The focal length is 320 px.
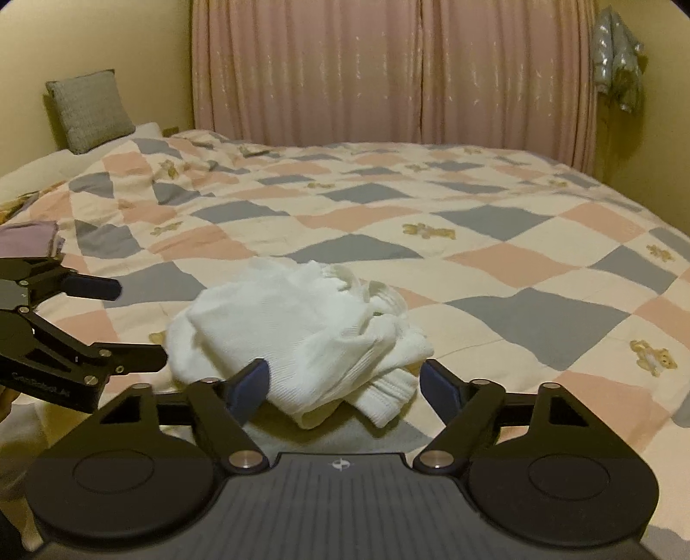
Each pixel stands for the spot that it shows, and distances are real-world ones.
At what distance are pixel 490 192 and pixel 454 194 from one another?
114mm

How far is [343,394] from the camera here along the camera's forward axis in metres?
0.192

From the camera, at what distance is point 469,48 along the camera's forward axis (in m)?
1.394

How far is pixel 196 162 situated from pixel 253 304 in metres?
0.898

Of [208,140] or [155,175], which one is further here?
[208,140]

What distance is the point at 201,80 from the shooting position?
5.483 feet

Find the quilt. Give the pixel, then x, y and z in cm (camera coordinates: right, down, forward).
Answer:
[496,259], at (21.2, -4.9, 40.9)

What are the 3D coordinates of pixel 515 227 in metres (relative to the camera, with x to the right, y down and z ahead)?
(0.291, -0.113, 0.480)

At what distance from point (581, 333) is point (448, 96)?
1.883 m

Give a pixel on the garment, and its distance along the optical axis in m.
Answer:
[302, 328], 0.217 m

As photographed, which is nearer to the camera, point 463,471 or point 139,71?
point 463,471

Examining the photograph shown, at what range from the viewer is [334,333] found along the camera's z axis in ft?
0.672

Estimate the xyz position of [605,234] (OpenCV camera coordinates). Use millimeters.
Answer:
(473, -109, 430)

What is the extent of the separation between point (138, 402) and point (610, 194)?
125.2 centimetres

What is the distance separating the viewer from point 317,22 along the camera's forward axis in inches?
56.64

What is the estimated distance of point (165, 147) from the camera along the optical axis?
0.810 meters

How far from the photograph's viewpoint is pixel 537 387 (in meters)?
0.214

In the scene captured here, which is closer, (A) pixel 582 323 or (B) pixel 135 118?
(A) pixel 582 323

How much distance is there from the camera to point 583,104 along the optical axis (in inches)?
54.33
